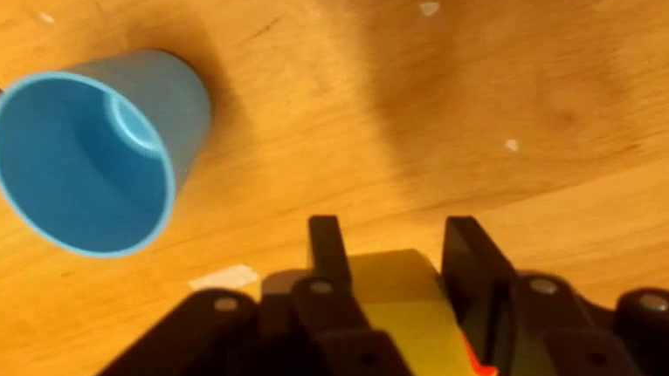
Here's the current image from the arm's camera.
Are the camera and the spot at pixel [217, 234] more than 20 centimetres apart?
yes

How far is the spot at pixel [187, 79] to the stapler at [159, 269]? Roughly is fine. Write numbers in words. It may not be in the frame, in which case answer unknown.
unknown

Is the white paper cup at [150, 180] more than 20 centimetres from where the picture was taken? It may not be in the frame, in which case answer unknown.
unknown

Give the depth of the cup at [170, 97] relative to the camera. Roughly is fine. Write numbers in words. It may not be in the frame, in which case answer unknown.
twenty-five centimetres

